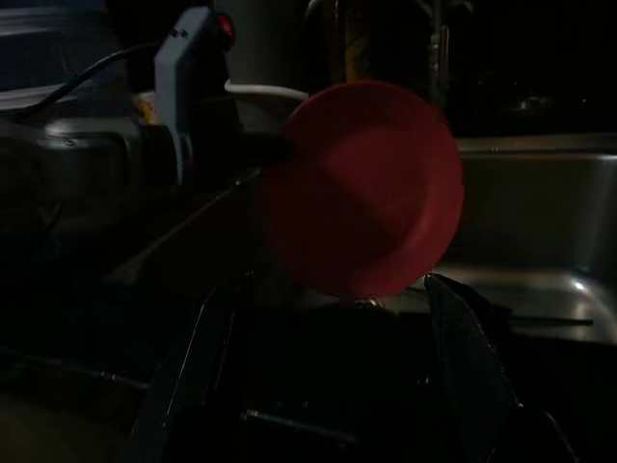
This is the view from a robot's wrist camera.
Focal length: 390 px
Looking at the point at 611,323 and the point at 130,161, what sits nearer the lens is the point at 130,161.
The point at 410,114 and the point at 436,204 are 9.1 cm apart.
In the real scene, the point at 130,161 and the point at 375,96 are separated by 21.9 cm, point to point.
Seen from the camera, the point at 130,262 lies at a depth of 36.6 cm.
